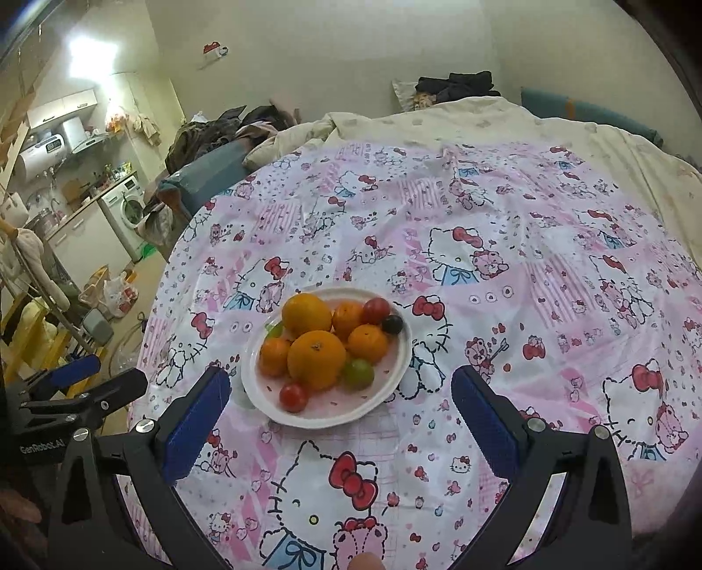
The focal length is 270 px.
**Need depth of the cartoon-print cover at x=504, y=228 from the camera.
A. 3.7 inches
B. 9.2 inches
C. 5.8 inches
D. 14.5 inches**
D

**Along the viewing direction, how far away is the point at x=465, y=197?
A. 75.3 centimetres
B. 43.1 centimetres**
B

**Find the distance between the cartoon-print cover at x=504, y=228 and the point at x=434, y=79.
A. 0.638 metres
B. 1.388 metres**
B

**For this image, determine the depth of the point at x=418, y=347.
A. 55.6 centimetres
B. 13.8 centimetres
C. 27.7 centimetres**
C

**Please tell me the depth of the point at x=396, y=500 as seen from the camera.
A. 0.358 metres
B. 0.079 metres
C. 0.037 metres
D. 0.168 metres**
D

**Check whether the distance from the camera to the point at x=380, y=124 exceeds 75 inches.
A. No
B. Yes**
A

